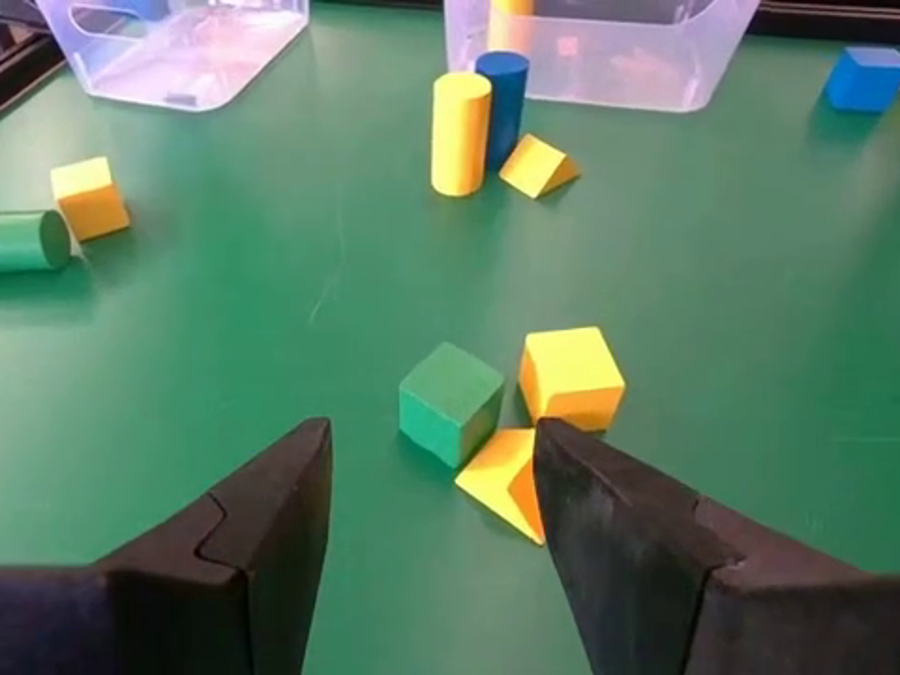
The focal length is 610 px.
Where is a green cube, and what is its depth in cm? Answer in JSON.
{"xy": [450, 398], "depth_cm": 22.2}
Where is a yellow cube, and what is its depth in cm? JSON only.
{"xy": [572, 375], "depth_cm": 22.7}
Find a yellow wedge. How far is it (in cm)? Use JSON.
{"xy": [503, 480], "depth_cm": 21.7}
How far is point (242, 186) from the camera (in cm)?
37.2
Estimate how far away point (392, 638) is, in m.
0.199
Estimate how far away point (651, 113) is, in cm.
40.8
